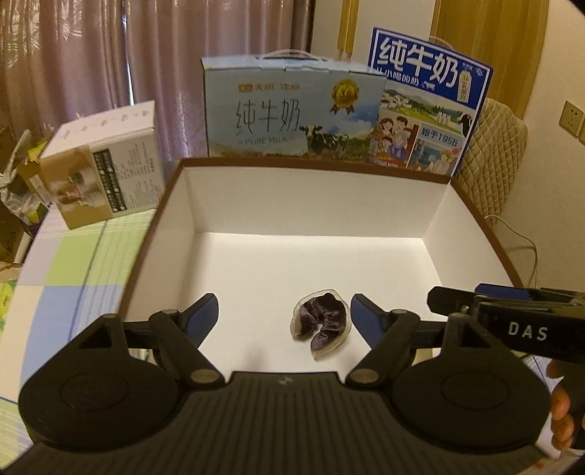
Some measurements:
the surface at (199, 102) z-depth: 115.7 cm.
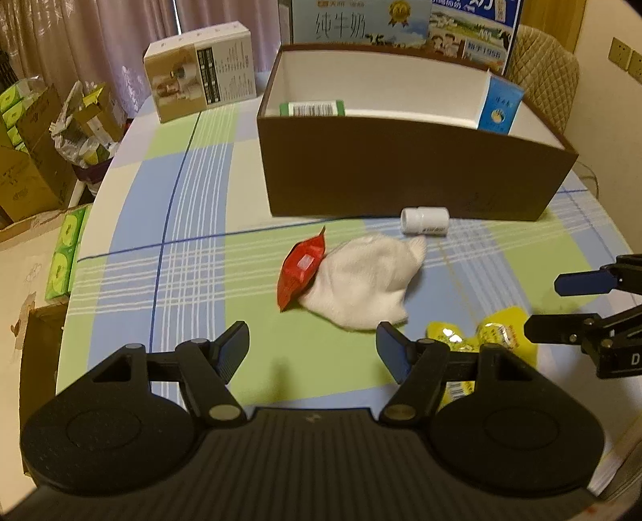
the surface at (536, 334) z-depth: 14.3 cm.
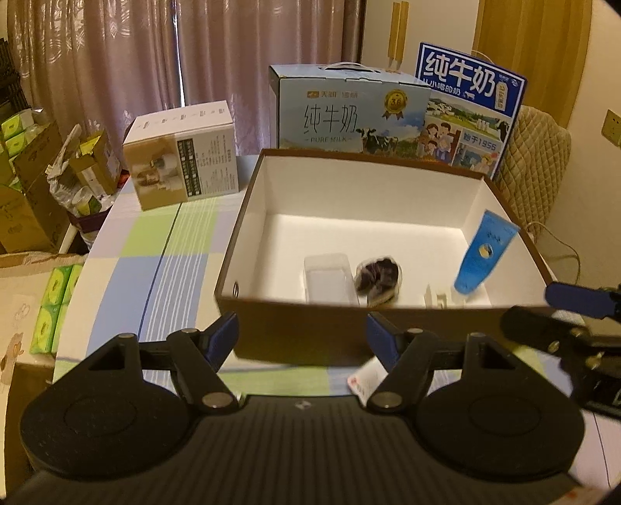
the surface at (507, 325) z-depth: 12.3 cm.
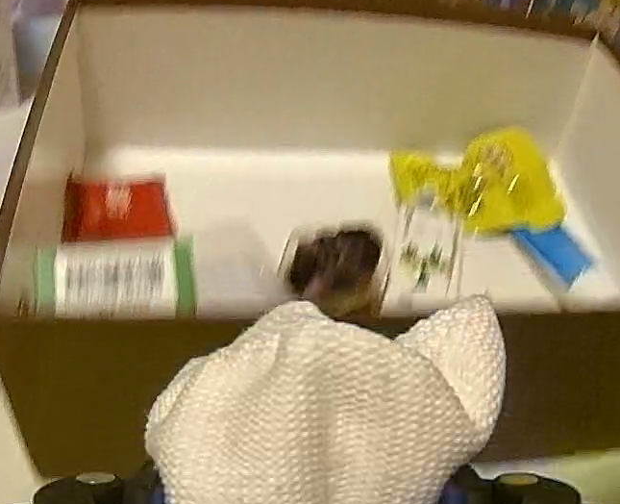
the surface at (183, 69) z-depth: 42.6 cm.
